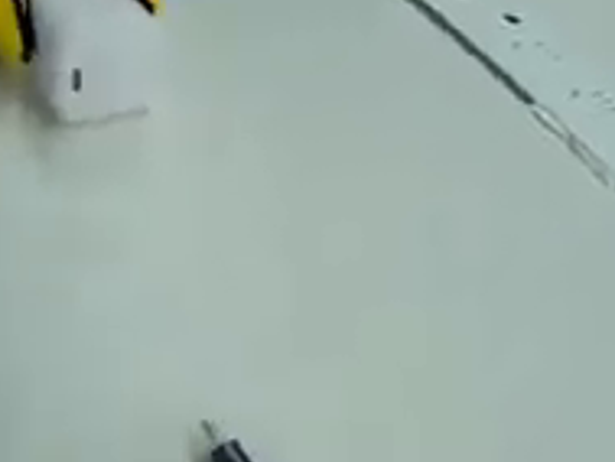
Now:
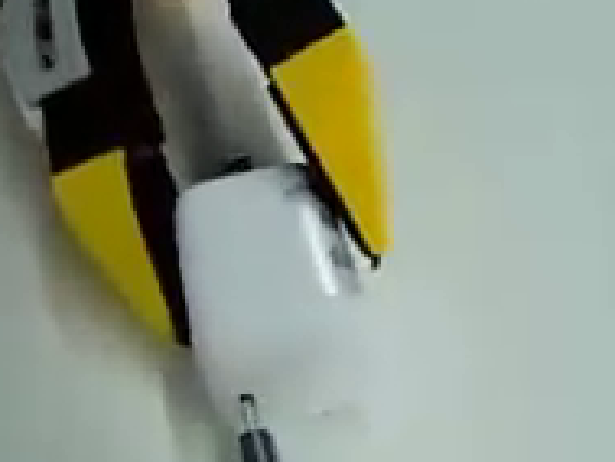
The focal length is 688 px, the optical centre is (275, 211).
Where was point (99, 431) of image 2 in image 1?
out of view
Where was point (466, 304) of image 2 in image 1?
[180, 116]
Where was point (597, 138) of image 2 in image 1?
[325, 34]
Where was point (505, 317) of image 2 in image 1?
[210, 124]
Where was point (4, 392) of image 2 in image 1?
out of view
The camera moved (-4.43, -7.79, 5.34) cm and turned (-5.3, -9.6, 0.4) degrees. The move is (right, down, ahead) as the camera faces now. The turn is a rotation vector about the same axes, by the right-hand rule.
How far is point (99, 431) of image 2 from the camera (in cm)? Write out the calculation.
Same point in image 1: out of view, so can't triangulate
Depth by eye ≈ 15.0 cm
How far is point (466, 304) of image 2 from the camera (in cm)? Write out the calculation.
Same point in image 1: (180, 116)
Lens distortion: too large to triangulate
Depth by eye ≈ 17.5 cm
